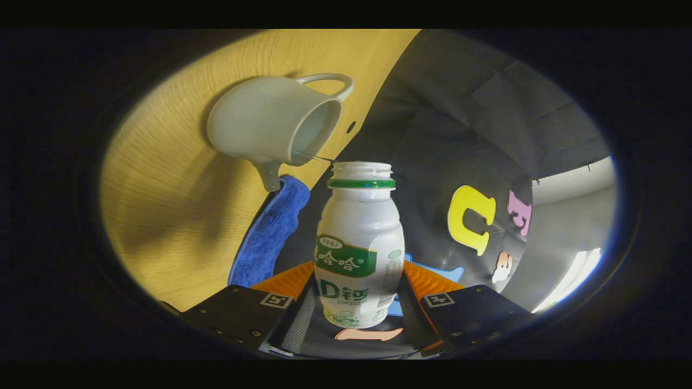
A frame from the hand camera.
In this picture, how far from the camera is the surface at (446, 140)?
55.3 cm
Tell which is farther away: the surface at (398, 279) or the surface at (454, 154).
The surface at (454, 154)
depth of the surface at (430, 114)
54.2 cm
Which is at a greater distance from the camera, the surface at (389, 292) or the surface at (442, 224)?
The surface at (442, 224)
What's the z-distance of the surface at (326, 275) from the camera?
9.8 cm
